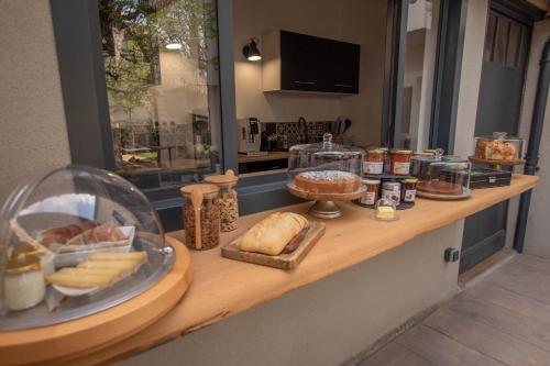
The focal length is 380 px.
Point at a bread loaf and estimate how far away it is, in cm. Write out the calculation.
Pixel: (273, 233)
Opposite edges: (240, 248), (305, 218)
Size in the image = √((305 − 240)² + (248 − 218)²) = 72 px
Real size ≈ 20.7 cm
Depth = focal length × real size ÷ size in the image = 380 × 20.7 ÷ 72 = 109.2 cm
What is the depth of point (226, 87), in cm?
136.7
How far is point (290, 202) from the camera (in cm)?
156.1
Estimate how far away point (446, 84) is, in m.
2.20
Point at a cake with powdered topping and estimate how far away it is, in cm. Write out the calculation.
Pixel: (328, 181)
Opposite edges: (294, 180), (360, 183)
Size in the image = √((360 − 294)² + (183 − 180)²) = 66 px
Real size ≈ 24.0 cm
Depth = focal length × real size ÷ size in the image = 380 × 24.0 ÷ 66 = 138.2 cm
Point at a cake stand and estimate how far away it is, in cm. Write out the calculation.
Pixel: (325, 201)
Opposite edges: (288, 190), (360, 197)
Size in the image = √((360 − 288)² + (197 − 190)²) = 72 px
Real size ≈ 27.1 cm
Depth = focal length × real size ÷ size in the image = 380 × 27.1 ÷ 72 = 143.0 cm
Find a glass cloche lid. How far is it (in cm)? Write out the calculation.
Pixel: (325, 157)
Opposite edges: (288, 157), (362, 157)
Size in the image = 362 − 288 = 74 px
Real size ≈ 32.9 cm
Depth = focal length × real size ÷ size in the image = 380 × 32.9 ÷ 74 = 168.9 cm
